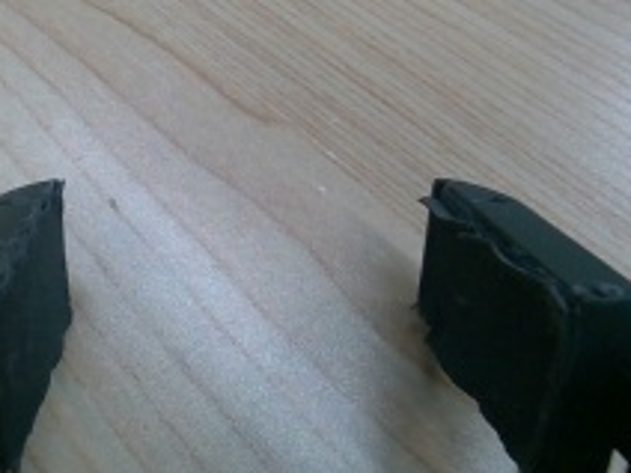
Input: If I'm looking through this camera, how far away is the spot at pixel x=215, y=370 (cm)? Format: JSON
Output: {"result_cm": 10.2}
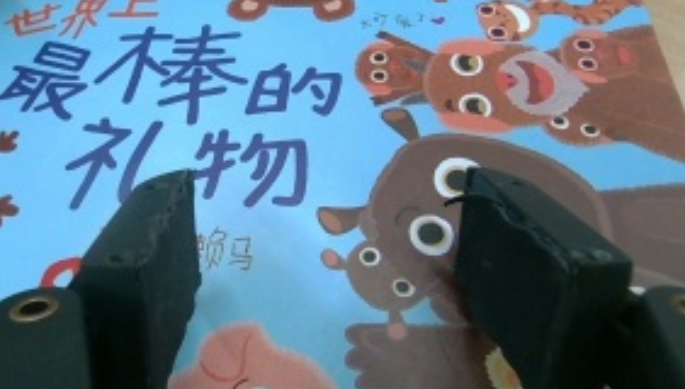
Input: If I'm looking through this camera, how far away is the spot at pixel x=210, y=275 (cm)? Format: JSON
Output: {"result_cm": 11.2}
